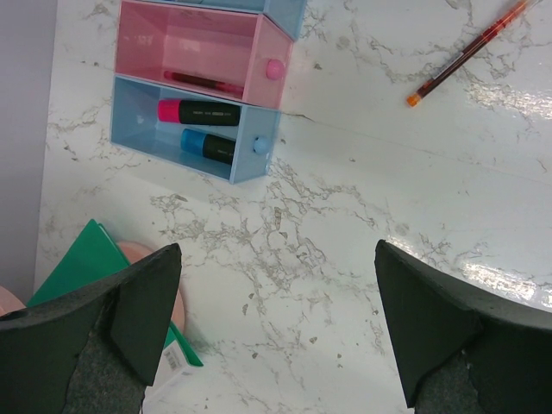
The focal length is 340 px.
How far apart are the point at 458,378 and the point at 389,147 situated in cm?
27.9

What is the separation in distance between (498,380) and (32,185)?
63.9cm

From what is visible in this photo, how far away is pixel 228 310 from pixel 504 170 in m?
0.342

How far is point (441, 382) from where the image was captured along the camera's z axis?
0.291 feet

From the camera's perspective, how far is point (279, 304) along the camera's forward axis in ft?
1.326

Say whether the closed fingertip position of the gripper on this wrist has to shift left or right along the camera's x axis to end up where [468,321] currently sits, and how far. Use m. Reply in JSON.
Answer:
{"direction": "right", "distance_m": 0.044}

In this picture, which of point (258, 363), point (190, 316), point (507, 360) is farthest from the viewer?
point (190, 316)

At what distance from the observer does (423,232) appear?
0.332m

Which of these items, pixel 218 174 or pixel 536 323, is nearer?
pixel 536 323

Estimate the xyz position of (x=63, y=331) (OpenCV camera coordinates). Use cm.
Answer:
(-4.5, 2.5, 6.9)

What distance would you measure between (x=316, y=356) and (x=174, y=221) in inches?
9.69

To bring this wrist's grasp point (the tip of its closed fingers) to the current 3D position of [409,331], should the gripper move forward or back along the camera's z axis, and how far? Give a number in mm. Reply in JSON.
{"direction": "back", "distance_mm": 39}

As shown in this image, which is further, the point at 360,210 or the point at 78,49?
the point at 78,49

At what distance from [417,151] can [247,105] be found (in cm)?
16.6

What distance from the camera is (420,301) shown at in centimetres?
10.1

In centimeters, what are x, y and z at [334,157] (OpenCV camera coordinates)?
(5.6, -5.3, 35.5)

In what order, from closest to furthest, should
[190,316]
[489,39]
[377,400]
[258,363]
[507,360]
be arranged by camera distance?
1. [507,360]
2. [489,39]
3. [377,400]
4. [258,363]
5. [190,316]

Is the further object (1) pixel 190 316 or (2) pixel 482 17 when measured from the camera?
(1) pixel 190 316

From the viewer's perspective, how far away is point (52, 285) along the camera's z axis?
0.510m

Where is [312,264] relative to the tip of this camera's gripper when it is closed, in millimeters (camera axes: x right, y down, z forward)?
(37, 45, 232)

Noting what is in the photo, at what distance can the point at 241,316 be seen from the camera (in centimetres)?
42.8

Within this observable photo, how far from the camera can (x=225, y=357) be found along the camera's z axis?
0.446m

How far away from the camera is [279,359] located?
415 millimetres

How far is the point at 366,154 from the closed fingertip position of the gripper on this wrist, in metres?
0.224

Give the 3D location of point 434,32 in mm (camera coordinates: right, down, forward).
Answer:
(139, -160, 304)

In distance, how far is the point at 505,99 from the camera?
0.291 metres

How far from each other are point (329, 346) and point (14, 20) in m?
0.573
